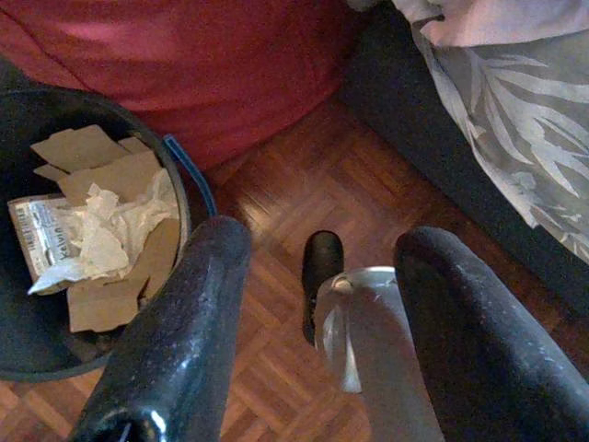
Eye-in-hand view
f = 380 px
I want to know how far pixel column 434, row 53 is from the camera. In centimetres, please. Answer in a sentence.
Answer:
Along the camera's viewing axis, pixel column 434, row 53 is 36.9 cm out.
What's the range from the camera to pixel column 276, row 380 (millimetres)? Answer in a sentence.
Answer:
The range from the camera to pixel column 276, row 380 is 648 mm.
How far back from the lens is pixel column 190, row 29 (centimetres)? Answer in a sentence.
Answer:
The range from the camera to pixel column 190, row 29 is 32.9 cm.
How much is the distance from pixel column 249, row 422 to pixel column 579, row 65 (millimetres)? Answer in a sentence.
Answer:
Measured in 3D, the distance from pixel column 249, row 422 to pixel column 579, row 65 is 656 mm.
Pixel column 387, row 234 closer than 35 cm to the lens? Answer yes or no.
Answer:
no
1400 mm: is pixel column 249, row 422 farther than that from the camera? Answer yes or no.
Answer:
no
